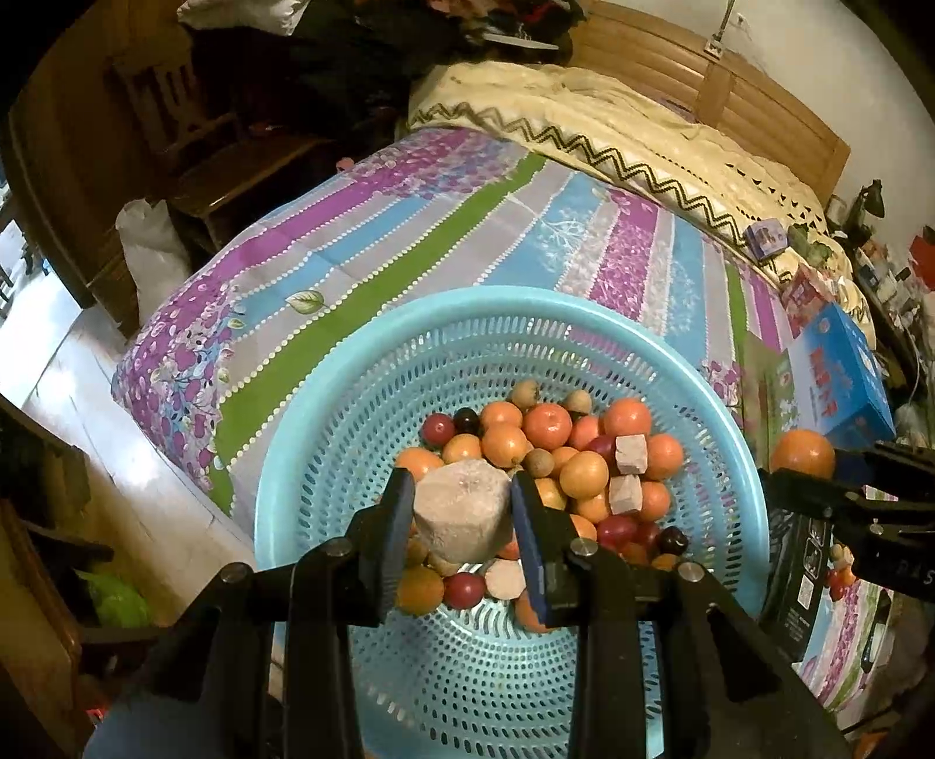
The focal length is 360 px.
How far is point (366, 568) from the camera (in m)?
0.070
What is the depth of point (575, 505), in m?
0.271
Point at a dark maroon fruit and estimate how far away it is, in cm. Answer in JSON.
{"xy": [673, 541], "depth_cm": 24.5}
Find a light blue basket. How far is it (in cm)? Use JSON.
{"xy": [446, 683], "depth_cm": 18.4}
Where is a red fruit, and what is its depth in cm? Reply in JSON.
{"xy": [436, 433], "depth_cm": 28.8}
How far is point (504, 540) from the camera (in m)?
0.118
